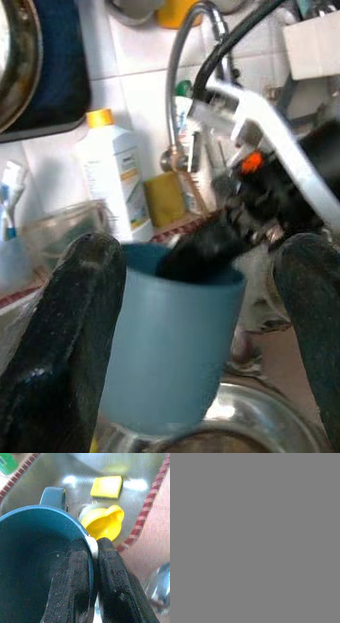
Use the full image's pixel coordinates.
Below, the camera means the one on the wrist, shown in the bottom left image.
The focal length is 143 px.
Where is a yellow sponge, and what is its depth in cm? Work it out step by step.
Location: (106, 486)
Endpoints: (92, 485), (121, 487)
Size in pixels = √((121 − 92)² + (487 − 485)²) = 29 px
True size ≈ 9.6 cm
Depth = focal length × true size ÷ size in pixels = 143 × 9.6 ÷ 29 = 47.3 cm
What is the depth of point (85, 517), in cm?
35.4
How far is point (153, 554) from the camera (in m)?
0.204
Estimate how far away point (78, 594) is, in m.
0.047
